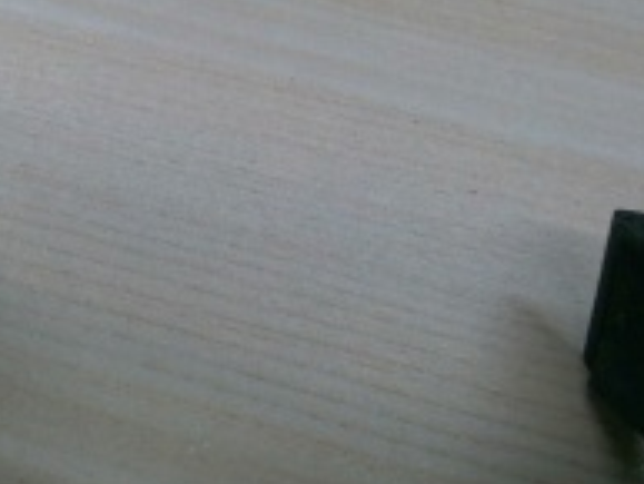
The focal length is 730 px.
Operator: Is the spot at pixel (378, 238) less than 55 mm away from where the picture was taken? True or false?
Robot: false
Operator: Say which is more distant from the camera: the spot at pixel (61, 168) or the spot at pixel (558, 115).
Robot: The spot at pixel (558, 115) lies farther out.
Operator: Depth order question: does the spot at pixel (625, 455) come after the spot at pixel (615, 35) going away from the camera? True or false?
Robot: false
Operator: Camera distance of the spot at pixel (472, 365)?
Robot: Roughly 106 mm.
Operator: Could you check if the spot at pixel (238, 11) is closer to the camera than 70 mm? True or false?
Robot: false
Operator: How much is the distance from the spot at pixel (558, 115) to the spot at pixel (625, 455)?
Robot: approx 51 mm
